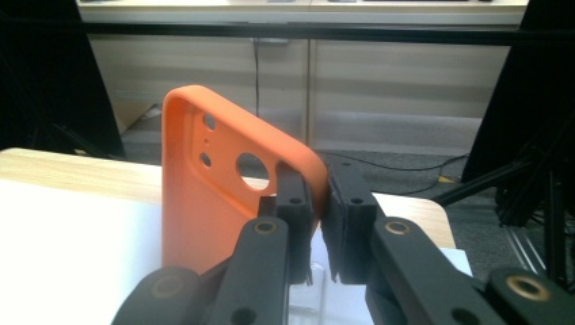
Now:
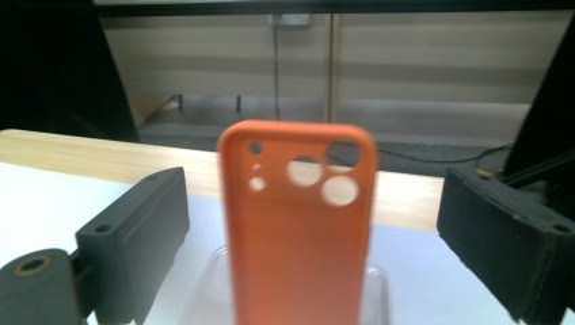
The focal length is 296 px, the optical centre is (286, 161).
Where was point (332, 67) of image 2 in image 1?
[310, 81]
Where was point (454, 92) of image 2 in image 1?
[420, 107]
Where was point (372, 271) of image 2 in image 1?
[317, 267]
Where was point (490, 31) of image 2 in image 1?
[448, 54]
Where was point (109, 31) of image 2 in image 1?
[95, 42]
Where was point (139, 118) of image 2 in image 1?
[121, 125]
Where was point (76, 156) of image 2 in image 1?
[80, 174]
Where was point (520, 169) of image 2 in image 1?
[475, 177]
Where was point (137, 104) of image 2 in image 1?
[120, 112]
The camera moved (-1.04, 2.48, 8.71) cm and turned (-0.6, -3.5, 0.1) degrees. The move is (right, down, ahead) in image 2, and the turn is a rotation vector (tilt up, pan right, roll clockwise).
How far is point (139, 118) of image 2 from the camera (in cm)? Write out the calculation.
In image 1: (121, 125)
Lens distortion: small
Without the rotation = (121, 125) rotated by (0.6, 3.5, -0.1) degrees = (144, 123)
Parallax in x = 144 - 139 = 5 px, too small to triangulate
Depth by eye: about 186.4 cm
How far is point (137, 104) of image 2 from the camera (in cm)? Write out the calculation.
In image 1: (120, 112)
Lens distortion: small
Without the rotation = (120, 112) rotated by (0.6, 3.5, -0.1) degrees = (143, 111)
Parallax in y = 111 - 104 = 7 px, too small to triangulate
Depth by eye: about 183.0 cm
